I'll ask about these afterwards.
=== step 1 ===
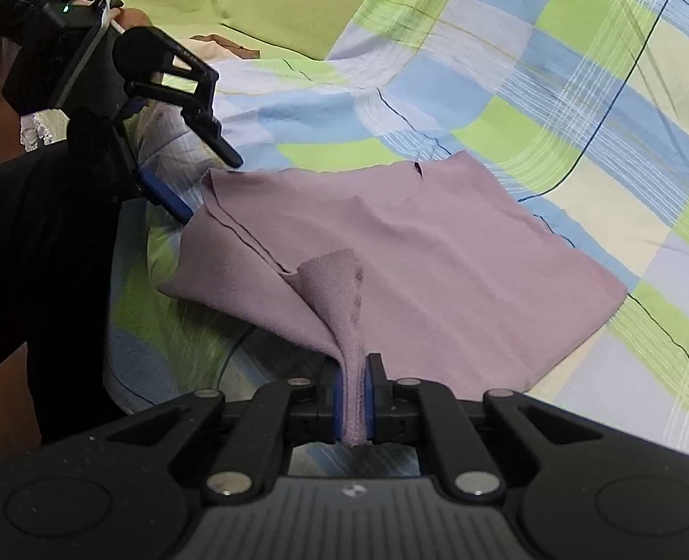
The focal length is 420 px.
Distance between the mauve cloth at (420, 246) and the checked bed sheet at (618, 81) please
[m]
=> approximately 0.470m
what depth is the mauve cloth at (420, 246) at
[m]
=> approximately 0.325m
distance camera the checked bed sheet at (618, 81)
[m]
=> approximately 0.493m
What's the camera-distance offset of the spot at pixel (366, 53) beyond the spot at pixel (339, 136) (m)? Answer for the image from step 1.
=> approximately 0.237m
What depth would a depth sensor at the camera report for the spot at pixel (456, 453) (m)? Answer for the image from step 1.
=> approximately 0.067m
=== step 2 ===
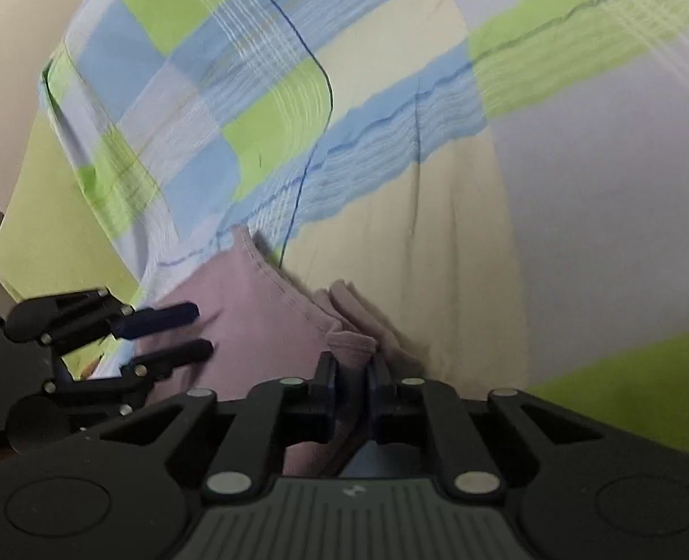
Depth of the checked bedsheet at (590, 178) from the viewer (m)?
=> approximately 0.130m
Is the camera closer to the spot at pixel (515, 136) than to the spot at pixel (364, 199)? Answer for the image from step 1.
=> no
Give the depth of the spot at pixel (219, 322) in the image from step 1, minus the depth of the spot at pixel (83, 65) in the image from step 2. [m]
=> -0.288m
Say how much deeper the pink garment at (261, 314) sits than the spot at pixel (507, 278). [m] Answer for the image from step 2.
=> approximately 0.099m
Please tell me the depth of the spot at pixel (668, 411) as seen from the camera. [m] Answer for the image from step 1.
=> approximately 0.268m
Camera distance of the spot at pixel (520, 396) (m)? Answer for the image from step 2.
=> approximately 0.090m
